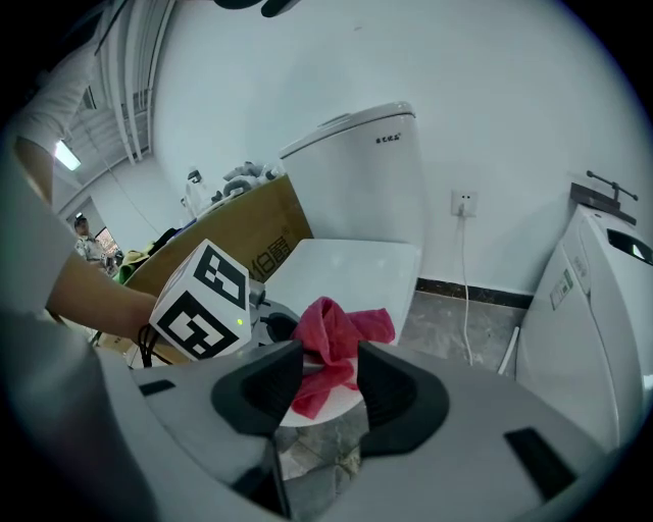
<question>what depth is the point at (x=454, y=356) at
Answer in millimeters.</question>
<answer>Approximately 454mm.</answer>
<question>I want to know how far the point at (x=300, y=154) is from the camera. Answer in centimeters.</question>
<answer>Maybe 36.3cm.</answer>
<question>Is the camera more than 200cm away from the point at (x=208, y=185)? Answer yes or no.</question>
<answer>No.</answer>
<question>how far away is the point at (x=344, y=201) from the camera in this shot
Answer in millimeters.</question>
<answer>Depth: 396mm.</answer>
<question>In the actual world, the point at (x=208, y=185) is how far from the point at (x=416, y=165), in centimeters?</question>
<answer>178.4cm or so.</answer>
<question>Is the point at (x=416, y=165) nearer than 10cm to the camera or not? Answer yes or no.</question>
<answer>No.</answer>
